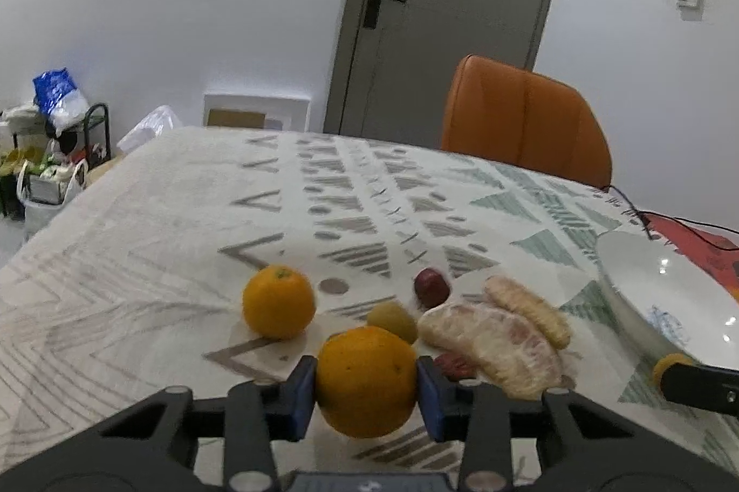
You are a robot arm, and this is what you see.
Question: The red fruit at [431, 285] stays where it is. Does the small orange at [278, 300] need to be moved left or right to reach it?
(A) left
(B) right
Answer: (B) right

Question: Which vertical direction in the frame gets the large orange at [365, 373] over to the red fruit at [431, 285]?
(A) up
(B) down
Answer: (A) up

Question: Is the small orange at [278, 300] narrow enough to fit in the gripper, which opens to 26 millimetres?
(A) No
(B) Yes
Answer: (A) No

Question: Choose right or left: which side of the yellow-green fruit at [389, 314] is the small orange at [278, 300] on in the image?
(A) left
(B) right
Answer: (A) left

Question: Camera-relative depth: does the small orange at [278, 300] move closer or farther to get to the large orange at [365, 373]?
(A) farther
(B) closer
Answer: (B) closer

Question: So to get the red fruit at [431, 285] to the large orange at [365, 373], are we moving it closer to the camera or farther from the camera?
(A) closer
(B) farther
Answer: (A) closer

